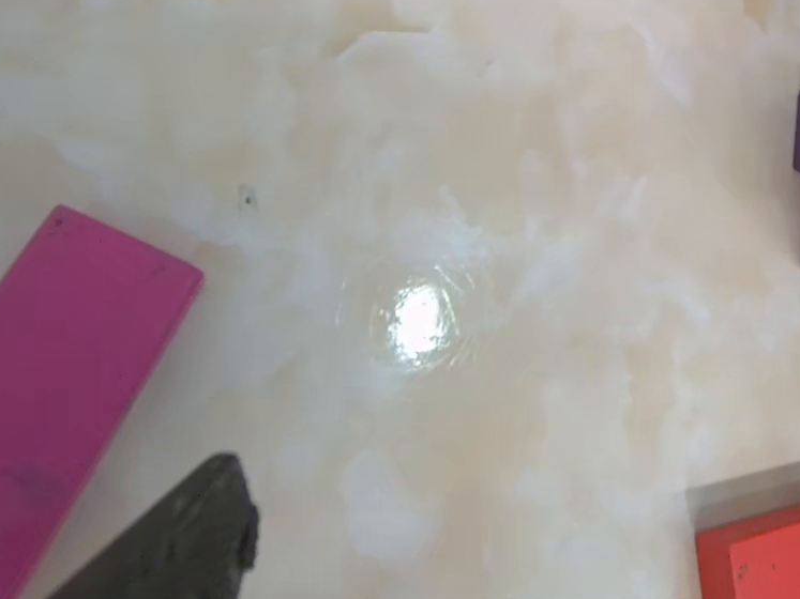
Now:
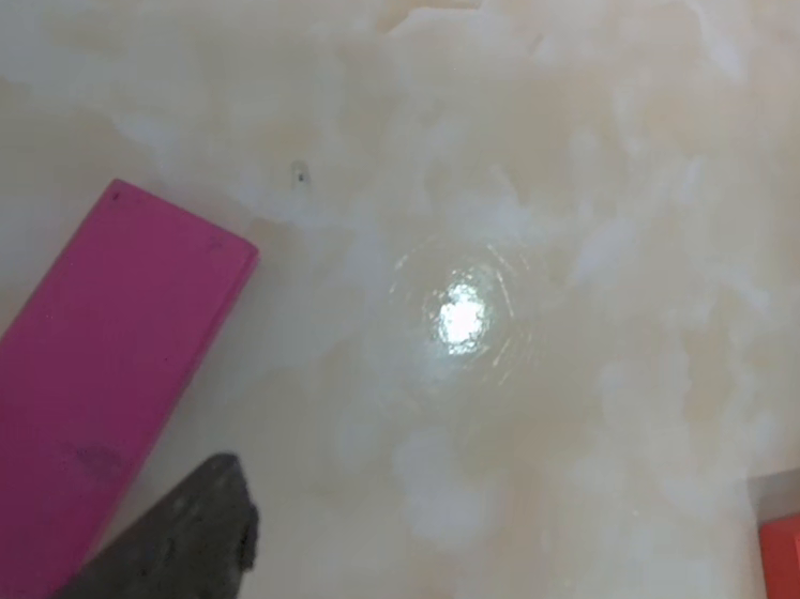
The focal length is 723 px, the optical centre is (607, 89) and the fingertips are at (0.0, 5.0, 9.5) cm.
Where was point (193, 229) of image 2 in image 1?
[137, 254]
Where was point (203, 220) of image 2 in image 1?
[148, 245]
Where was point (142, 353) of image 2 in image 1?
[85, 378]
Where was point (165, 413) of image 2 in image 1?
[107, 437]
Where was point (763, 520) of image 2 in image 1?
[700, 529]
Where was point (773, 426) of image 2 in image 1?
[712, 437]
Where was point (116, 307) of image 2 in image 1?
[58, 333]
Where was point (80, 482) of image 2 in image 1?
[18, 510]
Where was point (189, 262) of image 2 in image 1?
[132, 287]
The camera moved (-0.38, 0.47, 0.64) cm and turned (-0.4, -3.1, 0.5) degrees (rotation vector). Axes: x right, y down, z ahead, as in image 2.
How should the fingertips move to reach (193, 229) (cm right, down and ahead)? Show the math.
In image 1: (137, 254)
Lens distortion: small
With the camera's turn undone = (137, 254) rotated by (0.4, 3.1, -0.5) degrees = (193, 247)
Shift in y = 247 - 229 = 18 px
Pixels from centre = 247 - 89 = 158 px
Depth = (focal length * move down - pixels from centre * move ahead) / shift = (723 * 0.47 - 158 * 0.64) / 18 = (339.81 - 101.12) / 18 = 238.69 / 18 = 13.3 cm
Right of the camera ≈ -7.6 cm
Down from the camera ≈ 2.4 cm
Offset = (right, down, depth) - fingertips = (-7.6, 2.4, 13.3) - (0.0, 5.0, 9.5) = (-7.6, -2.6, 3.8) cm
Would the fingertips close on that exact spot? no
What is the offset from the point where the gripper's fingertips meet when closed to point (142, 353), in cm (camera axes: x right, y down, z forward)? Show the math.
In image 1: (85, 378)
Lens distortion: small
With the camera's turn undone = (85, 378) rotated by (0.4, 3.1, -0.5) degrees = (146, 366)
Shift in y = 366 - 353 = 13 px
Pixels from centre = 366 - 89 = 277 px
Depth = (focal length * move down - pixels from centre * move ahead) / shift = (723 * 0.47 - 277 * 0.64) / 13 = (339.81 - 177.28) / 13 = 162.53 / 13 = 12.5 cm
Right of the camera ≈ -8.0 cm
Down from the camera ≈ 4.3 cm
Offset = (right, down, depth) - fingertips = (-8.0, 4.3, 12.5) - (0.0, 5.0, 9.5) = (-8.0, -0.7, 3.0) cm
Would the fingertips close on that exact spot? no
